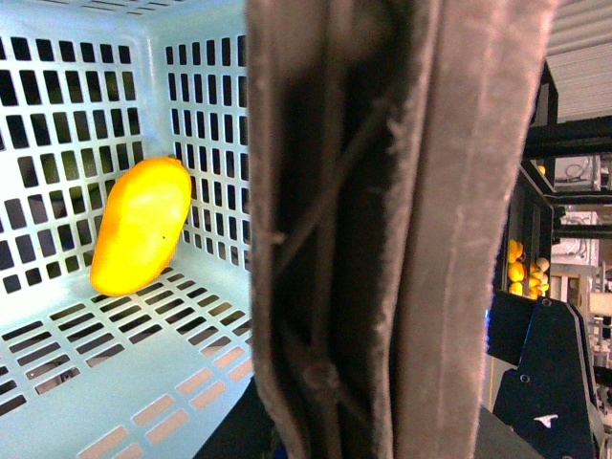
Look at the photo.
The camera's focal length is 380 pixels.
Tell me the distance from the viewpoint to the point at (200, 198). I need it in millimeters. 320 mm
Could you estimate how far the point at (91, 390) is from the camera? I need it in millimeters. 231 mm
Please tell me the depth of the point at (33, 212) as seen from the camera. I need it in millimeters. 266 mm
What depth does the camera see the point at (169, 319) at? I need it in millimeters. 287 mm
Tell me how far into the scene the point at (210, 241) sits, measured from the camera. I need it in millimeters. 330 mm
